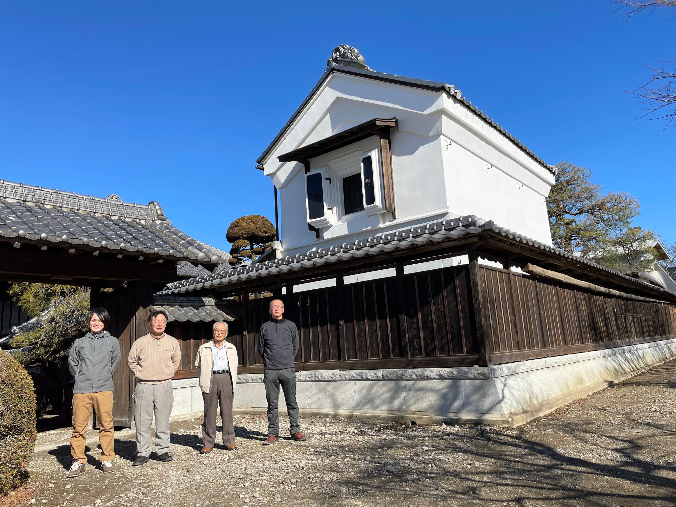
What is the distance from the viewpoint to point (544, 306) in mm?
9391

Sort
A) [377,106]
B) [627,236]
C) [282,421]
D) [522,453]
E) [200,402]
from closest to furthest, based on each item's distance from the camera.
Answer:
[522,453] < [282,421] < [200,402] < [377,106] < [627,236]

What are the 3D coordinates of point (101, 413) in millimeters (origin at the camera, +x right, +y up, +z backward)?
(-2937, -1990, -5863)

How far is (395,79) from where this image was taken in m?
13.0

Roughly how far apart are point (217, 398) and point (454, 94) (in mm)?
9767

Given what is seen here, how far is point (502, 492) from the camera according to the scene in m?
4.25

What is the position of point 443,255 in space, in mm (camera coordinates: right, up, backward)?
(1814, -26, -8141)

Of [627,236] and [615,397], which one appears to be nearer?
[615,397]

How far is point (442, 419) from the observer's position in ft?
24.2

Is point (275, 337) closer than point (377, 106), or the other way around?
point (275, 337)

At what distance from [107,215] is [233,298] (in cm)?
395

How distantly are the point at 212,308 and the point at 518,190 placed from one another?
10897 millimetres

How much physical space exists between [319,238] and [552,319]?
23.2ft

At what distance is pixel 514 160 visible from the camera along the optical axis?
51.4ft

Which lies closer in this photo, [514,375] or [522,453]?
[522,453]

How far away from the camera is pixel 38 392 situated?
13328 millimetres

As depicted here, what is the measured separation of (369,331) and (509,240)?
2923 mm

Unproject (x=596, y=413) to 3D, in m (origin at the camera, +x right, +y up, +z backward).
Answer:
(4.16, -2.58, -7.59)

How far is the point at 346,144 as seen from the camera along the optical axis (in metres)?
13.8

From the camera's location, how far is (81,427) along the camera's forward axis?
18.9 feet

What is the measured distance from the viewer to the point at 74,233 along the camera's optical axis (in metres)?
6.77

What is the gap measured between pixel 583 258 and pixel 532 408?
188 inches

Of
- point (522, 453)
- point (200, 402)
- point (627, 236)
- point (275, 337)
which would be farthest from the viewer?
point (627, 236)
